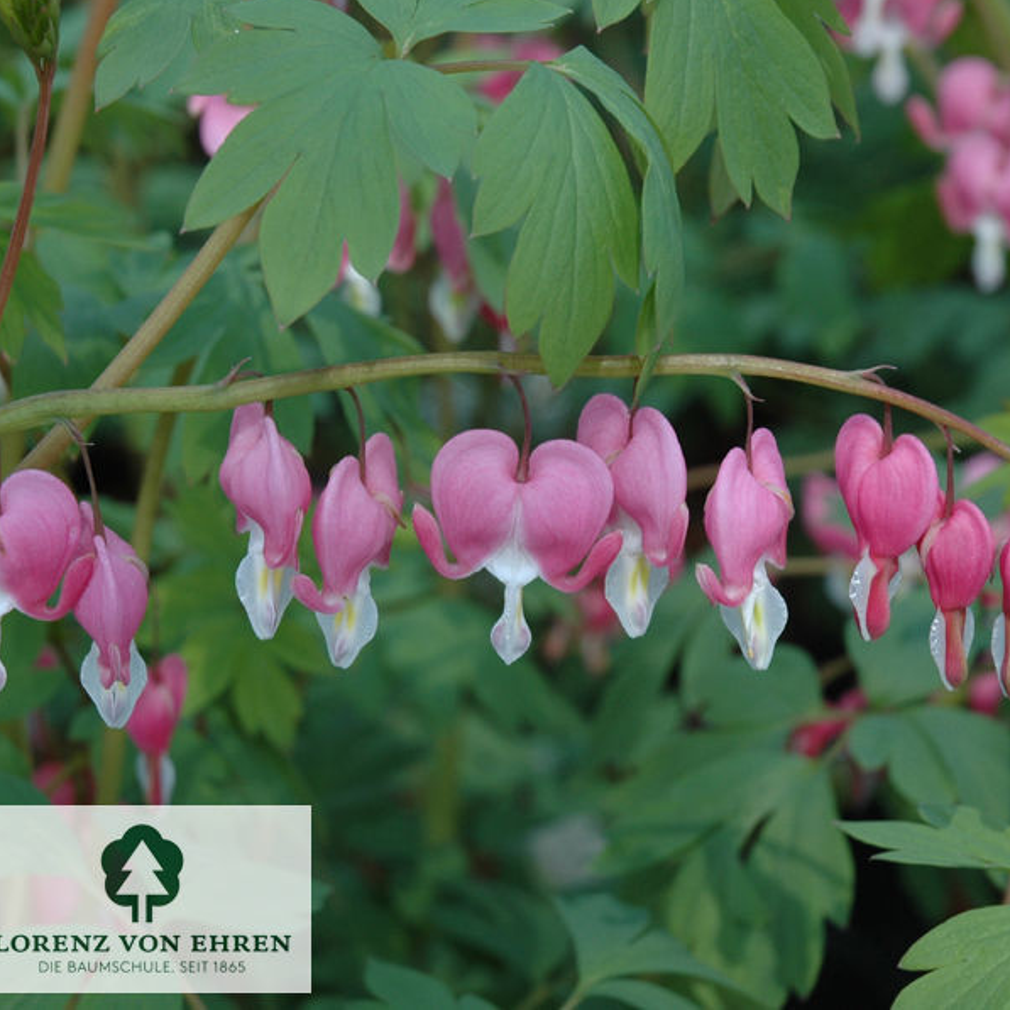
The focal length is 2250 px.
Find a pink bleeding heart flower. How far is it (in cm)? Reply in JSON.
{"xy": [638, 503], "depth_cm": 29.0}
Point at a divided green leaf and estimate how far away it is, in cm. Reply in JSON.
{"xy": [716, 16], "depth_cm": 30.1}
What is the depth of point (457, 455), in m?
0.290
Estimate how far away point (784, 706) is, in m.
0.415
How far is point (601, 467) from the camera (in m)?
0.287
